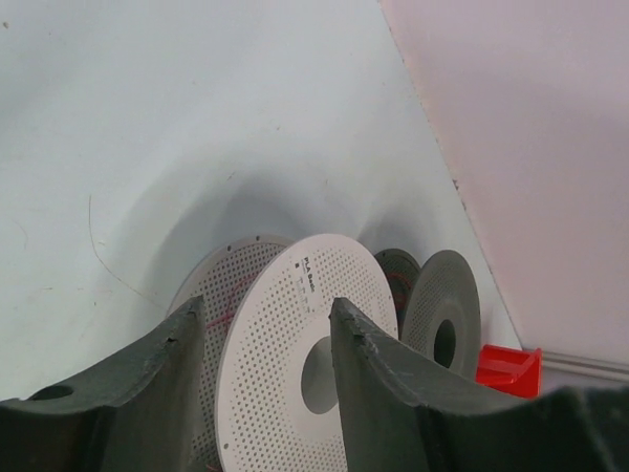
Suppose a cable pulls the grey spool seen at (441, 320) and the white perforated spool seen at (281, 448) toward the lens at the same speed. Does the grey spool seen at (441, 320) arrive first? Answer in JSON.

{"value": "no"}

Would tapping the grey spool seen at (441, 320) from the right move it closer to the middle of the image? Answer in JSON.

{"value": "yes"}

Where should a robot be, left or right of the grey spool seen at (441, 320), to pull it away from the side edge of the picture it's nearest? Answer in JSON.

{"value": "left"}

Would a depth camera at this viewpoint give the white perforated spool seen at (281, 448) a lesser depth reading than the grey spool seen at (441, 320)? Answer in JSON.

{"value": "yes"}

